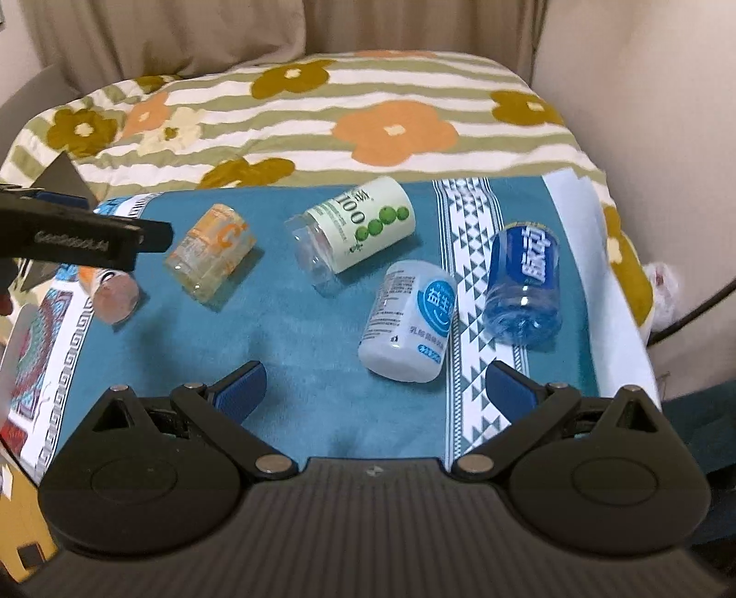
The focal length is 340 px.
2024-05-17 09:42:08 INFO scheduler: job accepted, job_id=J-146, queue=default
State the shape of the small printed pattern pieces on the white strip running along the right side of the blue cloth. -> Mostly triangles
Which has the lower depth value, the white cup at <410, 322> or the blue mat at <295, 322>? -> the white cup
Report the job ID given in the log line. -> J-146
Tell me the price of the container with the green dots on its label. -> Can't tell from the photo
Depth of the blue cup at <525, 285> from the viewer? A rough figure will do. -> 0.23 m
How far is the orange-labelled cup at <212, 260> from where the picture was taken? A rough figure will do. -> 0.28 m
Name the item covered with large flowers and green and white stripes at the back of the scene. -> It is a patterned bed cover spread over a bed.
